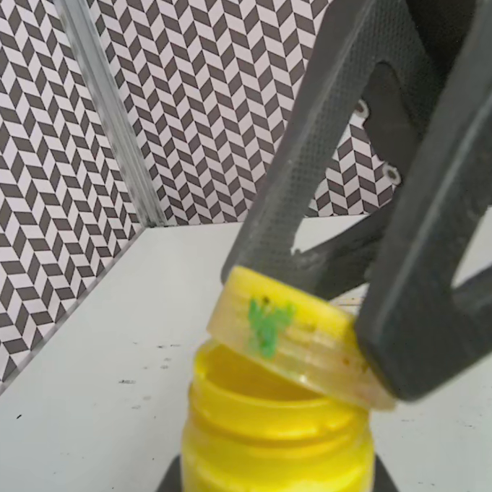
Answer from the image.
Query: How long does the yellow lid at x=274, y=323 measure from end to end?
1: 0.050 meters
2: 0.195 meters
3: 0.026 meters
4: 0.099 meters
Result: 3
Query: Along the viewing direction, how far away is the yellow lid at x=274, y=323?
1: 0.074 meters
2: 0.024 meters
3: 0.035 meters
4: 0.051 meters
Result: 1
